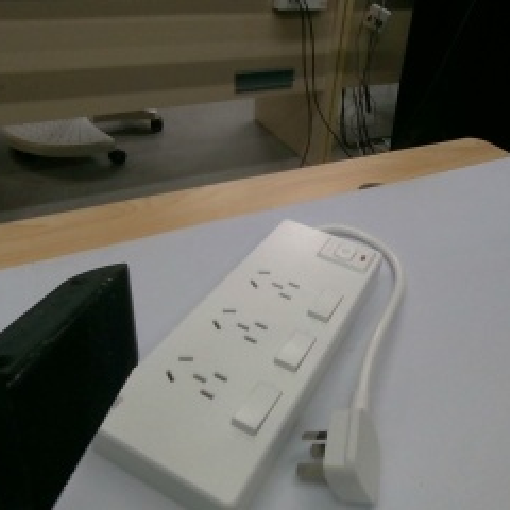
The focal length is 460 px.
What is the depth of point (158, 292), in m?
0.34
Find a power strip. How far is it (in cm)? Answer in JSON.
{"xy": [200, 419], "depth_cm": 22.9}
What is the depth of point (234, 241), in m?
0.39
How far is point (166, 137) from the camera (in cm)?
201.7
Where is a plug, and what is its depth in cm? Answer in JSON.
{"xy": [345, 466], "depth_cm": 20.5}
